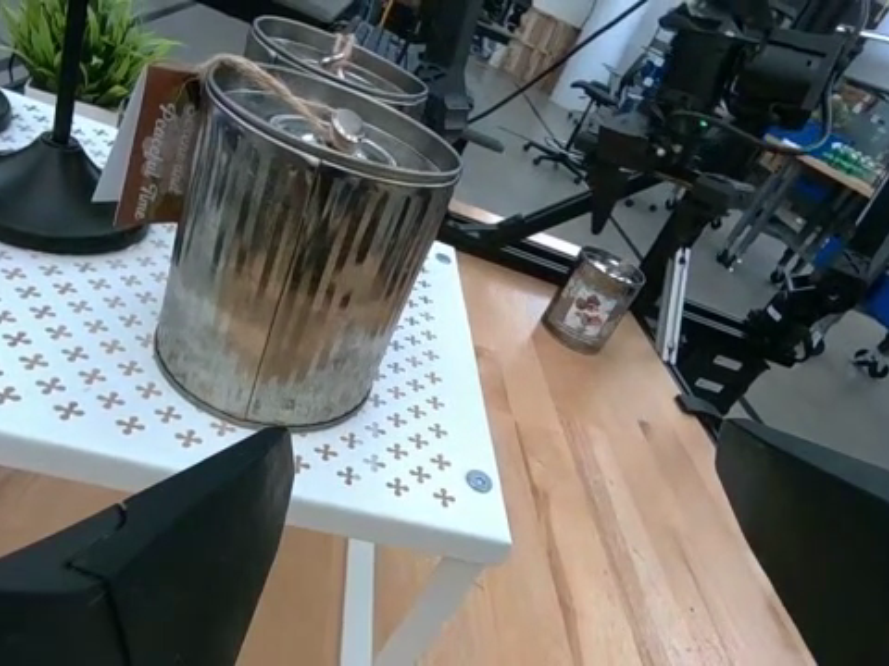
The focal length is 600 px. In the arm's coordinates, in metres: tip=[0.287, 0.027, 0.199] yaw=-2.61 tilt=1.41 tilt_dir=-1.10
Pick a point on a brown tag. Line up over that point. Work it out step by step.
Brown tag: at (167, 128)
Where the gripper would land: (379, 661)
Error right in the picture ≈ -0.099 m
Error up in the picture ≈ 0.093 m
Picture right, in the arm's axes = (cos(yaw), sin(yaw)) = (cos(-2.61), sin(-2.61)) = (-0.862, -0.507)
Picture up, in the arm's axes = (-sin(yaw), cos(yaw)) = (0.507, -0.862)
Move = error right × picture right + error up × picture up = -0.099 × (-0.862, -0.507) + 0.093 × (0.507, -0.862) = (0.132, -0.030) m
New position = tip + move = (0.287, 0.027) + (0.132, -0.030) = (0.419, -0.003) m
Distance to move = √(0.132² + (-0.030)²) = 0.135 m
Lined up before the move (within 0.02 m)? 0.135 ≥ 0.02, so no
